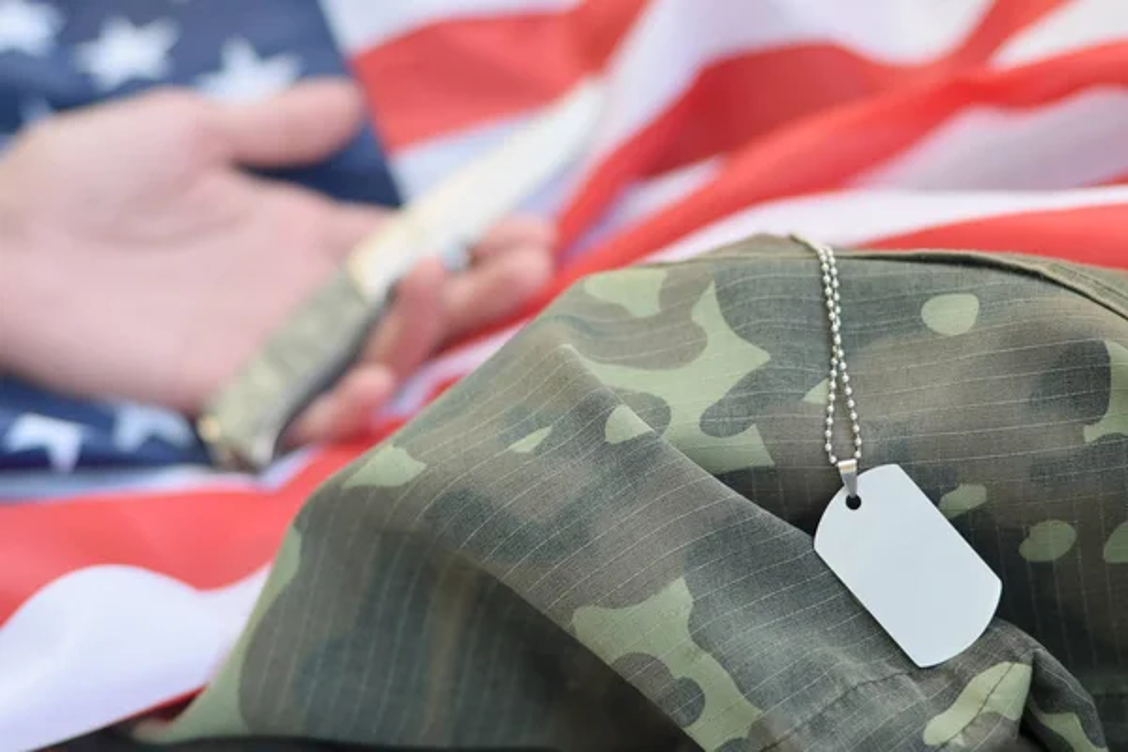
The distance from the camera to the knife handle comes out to 561 millimeters.
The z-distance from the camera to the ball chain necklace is 425 millimeters.
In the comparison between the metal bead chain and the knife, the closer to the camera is the metal bead chain.
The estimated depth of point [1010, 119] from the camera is 520 millimeters.
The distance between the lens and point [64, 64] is 650 millimeters.
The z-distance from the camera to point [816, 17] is 598 millimeters.
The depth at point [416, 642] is 458 millimeters.
